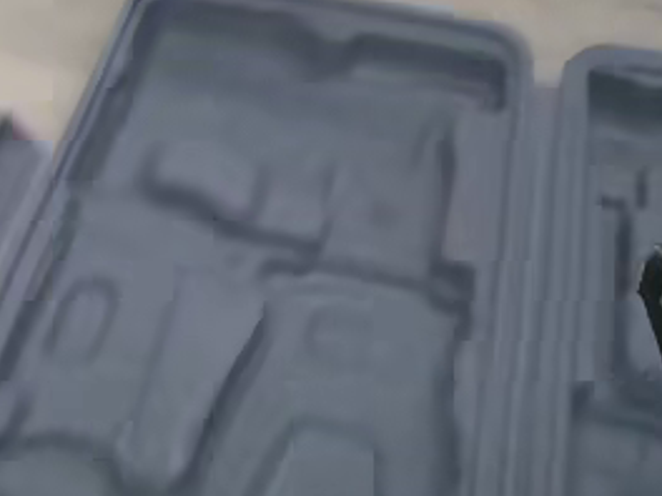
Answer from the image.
What's the distance to the point at (500, 141) from the camera position? Answer: 0.274 m
How far back from the lens is the point at (447, 324)? Answer: 0.247 m
The point at (500, 141) from the point at (282, 414), distance? Answer: 0.098 m
Work out how far the point at (583, 164) is from the point at (344, 379). Answer: 0.086 m
What's the distance to the point at (583, 164) from the camera position? Answer: 0.264 m
